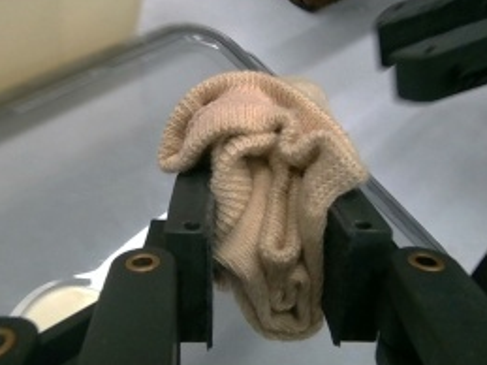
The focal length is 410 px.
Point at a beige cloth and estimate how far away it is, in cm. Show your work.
Pixel: (251, 119)
Edges: (213, 78), (322, 276)
Apparent span = sqrt((322 - 213)^2 + (276 - 78)^2) = 226 px
Physical span ≈ 4.9 cm
Distance = focal length * physical span / apparent span = 410 * 4.9 / 226 = 8.9 cm
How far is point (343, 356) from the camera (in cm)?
16.0
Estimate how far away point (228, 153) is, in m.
0.082
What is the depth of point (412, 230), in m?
0.197
